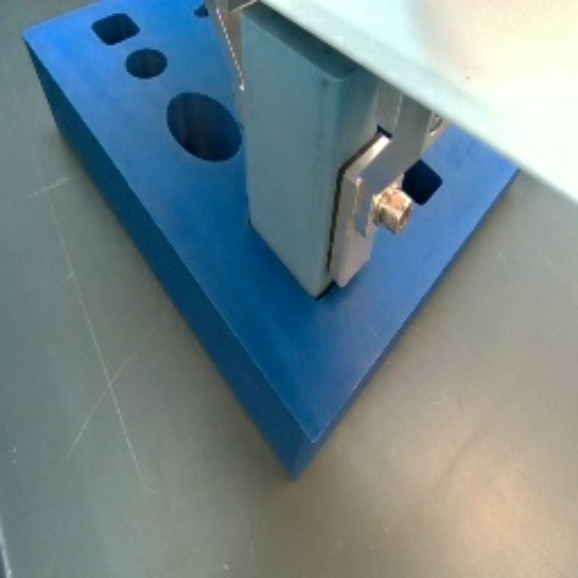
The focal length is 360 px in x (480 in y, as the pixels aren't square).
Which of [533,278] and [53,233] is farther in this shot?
[533,278]

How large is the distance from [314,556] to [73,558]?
9.5cm

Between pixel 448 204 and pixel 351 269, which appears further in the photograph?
pixel 448 204

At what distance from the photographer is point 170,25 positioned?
0.693 ft

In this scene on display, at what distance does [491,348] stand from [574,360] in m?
0.05

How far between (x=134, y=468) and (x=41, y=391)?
2.09 inches

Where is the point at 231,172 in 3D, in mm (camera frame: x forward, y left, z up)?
(165, 24, 42)

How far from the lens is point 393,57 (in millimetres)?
71

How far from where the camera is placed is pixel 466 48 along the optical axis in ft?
0.21

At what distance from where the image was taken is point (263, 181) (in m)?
0.14

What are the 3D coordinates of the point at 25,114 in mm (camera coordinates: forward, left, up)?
(238, 175, 91)

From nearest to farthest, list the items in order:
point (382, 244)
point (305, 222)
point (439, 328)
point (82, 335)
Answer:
point (305, 222) < point (382, 244) < point (82, 335) < point (439, 328)

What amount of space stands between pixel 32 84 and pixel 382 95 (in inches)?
10.40

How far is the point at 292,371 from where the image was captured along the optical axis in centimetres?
12.7

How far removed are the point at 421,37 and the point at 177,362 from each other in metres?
0.15

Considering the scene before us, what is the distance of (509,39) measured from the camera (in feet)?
0.20

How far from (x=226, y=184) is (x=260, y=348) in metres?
0.06

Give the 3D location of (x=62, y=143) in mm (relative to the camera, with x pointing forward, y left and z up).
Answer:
(230, 145, 73)

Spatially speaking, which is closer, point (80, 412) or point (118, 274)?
point (80, 412)

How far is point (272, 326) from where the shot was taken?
0.440ft

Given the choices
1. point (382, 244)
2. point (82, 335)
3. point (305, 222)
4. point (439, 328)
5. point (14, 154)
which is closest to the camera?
point (305, 222)

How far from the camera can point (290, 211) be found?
133 mm

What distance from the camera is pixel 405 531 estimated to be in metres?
0.15
